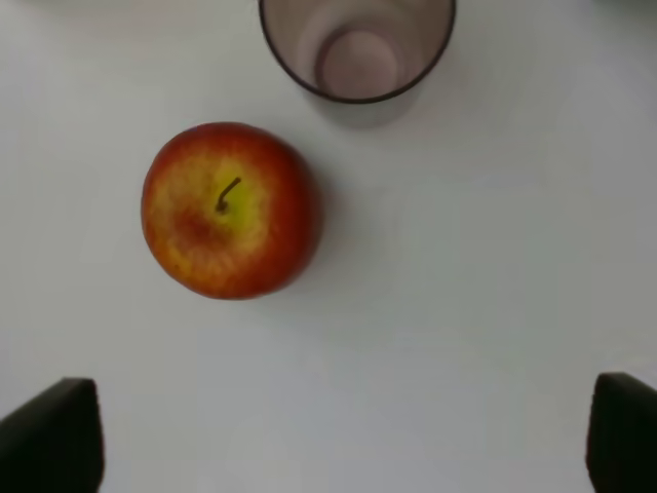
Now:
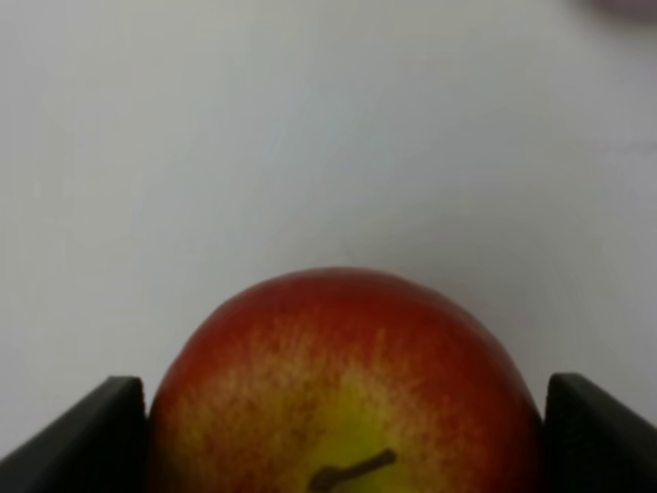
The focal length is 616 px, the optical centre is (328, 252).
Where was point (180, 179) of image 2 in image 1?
[108, 224]
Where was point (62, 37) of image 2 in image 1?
[29, 146]
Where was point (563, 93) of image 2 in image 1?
[327, 155]
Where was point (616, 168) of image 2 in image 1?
[363, 195]
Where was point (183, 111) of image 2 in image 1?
[107, 184]
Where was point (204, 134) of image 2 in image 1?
[121, 196]
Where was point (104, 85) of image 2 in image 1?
[57, 173]
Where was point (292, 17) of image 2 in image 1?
[167, 124]
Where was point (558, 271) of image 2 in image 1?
[339, 257]
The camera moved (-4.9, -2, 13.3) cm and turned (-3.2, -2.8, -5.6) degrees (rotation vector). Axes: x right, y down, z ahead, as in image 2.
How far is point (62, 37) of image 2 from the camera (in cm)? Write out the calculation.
Same point in image 1: (29, 146)
Lens distortion: small
With the camera's turn undone = (29, 146) rotated by (3.2, 2.8, 5.6) degrees = (75, 86)
Shift in y = 86 − 37 = 49 px
Pixels from centre = 86 − 252 = -166 px
Depth = (focal length × move down − pixels from centre × move ahead) / shift = (616 × (-2) − (-166) × 13.3) / 49 = (-1232 − (-2207.8)) / 49 = 975.8 / 49 = 19.9 cm
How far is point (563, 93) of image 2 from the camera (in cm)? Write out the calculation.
Same point in image 1: (327, 155)
Lens distortion: small
With the camera's turn undone = (327, 155) rotated by (3.2, 2.8, 5.6) degrees = (369, 121)
Shift in x = 369 − 563 = -194 px
Pixels from centre = 369 − 328 = 41 px
Depth = (focal length × move right − pixels from centre × move ahead) / shift = (616 × (-4.9) − 41 × 13.3) / (-194) = (-3018.4 − 545.3) / (-194) = -3563.7 / (-194) = 18.4 cm
